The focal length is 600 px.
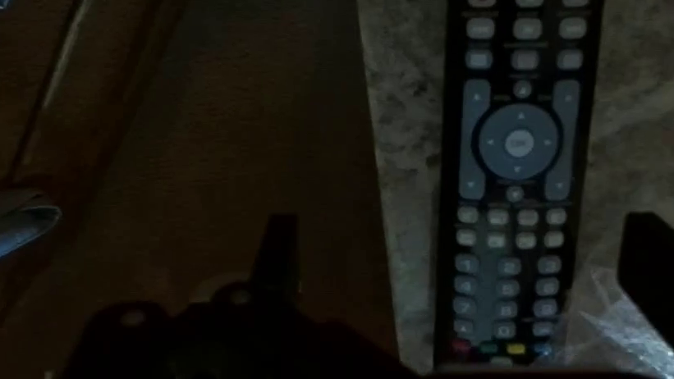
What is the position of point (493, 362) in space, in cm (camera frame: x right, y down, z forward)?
(5.8, 6.3, 22.5)

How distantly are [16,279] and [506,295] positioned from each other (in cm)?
84.7

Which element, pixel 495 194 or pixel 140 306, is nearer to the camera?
pixel 140 306

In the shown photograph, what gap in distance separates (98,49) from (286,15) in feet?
0.81

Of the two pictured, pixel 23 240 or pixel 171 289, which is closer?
pixel 23 240

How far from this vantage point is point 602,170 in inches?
8.88

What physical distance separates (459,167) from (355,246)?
26.24 inches

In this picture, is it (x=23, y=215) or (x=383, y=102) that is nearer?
(x=383, y=102)

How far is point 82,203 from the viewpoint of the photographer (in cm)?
87.5

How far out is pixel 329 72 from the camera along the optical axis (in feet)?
2.55

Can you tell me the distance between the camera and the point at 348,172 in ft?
2.70

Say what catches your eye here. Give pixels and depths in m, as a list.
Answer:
- black remote control (520, 143): 0.195 m
- table (395, 61): 0.218 m

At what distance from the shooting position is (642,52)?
8.24 inches

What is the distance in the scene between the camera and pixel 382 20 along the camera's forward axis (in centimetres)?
21.4

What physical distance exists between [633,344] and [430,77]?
5.32 inches

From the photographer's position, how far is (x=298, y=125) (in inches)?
31.72

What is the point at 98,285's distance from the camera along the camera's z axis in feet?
3.02

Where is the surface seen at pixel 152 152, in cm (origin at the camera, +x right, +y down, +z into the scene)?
(-25.6, -5.3, 83.8)
